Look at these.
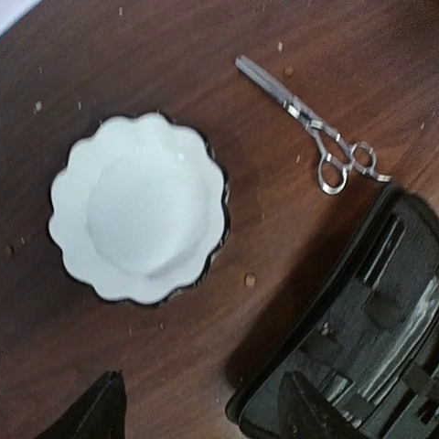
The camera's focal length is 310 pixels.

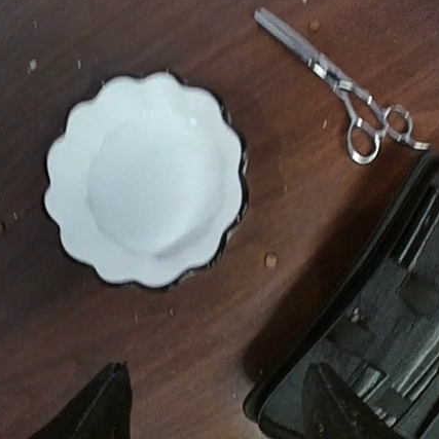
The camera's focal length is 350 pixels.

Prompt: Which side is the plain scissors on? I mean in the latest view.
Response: right

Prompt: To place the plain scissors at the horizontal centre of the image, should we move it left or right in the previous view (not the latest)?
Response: left

